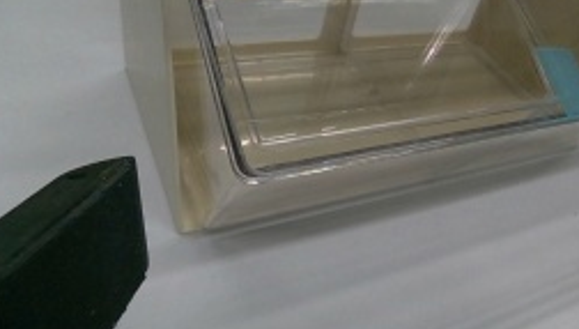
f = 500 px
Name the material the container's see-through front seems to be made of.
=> Clear plastic
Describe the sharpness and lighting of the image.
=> Slightly blurry, with dim, greyish light
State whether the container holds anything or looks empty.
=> The container looks empty in the part that can be seen.
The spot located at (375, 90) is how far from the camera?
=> Depth: 292 mm.
